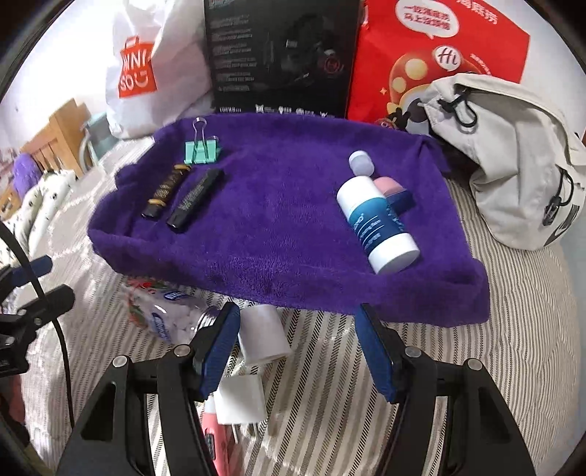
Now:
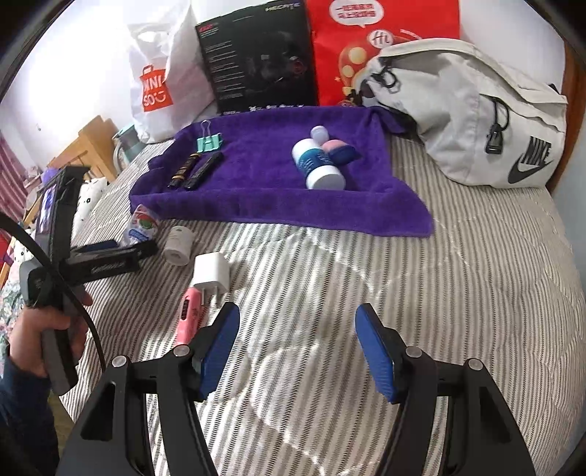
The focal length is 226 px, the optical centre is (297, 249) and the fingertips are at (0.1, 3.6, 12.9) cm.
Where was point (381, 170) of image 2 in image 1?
[457, 241]
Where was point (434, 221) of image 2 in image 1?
[490, 298]
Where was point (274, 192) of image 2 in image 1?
[333, 276]
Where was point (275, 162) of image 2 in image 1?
[303, 197]
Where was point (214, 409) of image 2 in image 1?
out of view
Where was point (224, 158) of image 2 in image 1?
[225, 178]
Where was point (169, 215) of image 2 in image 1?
[146, 271]
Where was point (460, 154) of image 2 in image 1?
[516, 219]
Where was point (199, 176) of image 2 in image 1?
[190, 208]
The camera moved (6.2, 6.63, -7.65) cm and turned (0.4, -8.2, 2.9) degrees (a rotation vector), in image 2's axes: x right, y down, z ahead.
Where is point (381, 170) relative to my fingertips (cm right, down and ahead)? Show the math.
Match in image 1: (457, 241)
Lens distortion: too large to triangulate
Estimated depth ≈ 20.5 cm
Right of the camera ≈ 8.4 cm
Down from the camera ≈ -7.9 cm
Offset = (right, down, depth) − fingertips = (8.4, -7.9, 20.5) − (0.1, 3.6, 12.9) = (8.3, -11.5, 7.6) cm
Would closing now pinch that exact spot? no
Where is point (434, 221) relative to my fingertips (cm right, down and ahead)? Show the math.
Match in image 1: (490, 298)
Lens distortion: too large to triangulate
Estimated depth ≈ 20.0 cm
Right of the camera ≈ 14.1 cm
Down from the camera ≈ -2.9 cm
Offset = (right, down, depth) − fingertips = (14.1, -2.9, 20.0) − (0.1, 3.6, 12.9) = (14.0, -6.5, 7.1) cm
Would closing now pinch that exact spot? no
